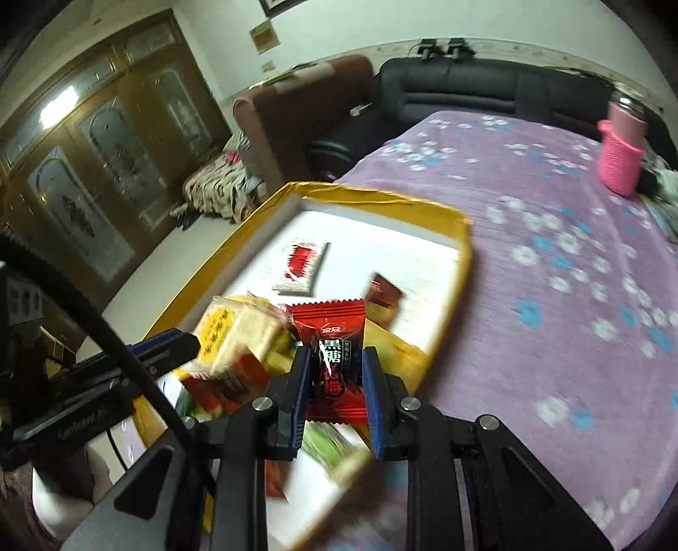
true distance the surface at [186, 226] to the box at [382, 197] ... 255.2 cm
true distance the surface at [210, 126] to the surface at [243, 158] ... 187.3 cm
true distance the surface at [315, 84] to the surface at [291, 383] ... 142.0 cm
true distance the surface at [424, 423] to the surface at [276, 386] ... 5.4 cm
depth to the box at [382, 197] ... 25.1 cm
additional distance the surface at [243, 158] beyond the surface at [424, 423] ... 112.6 cm
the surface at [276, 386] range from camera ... 9.1 cm
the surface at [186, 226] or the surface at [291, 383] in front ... the surface at [291, 383]
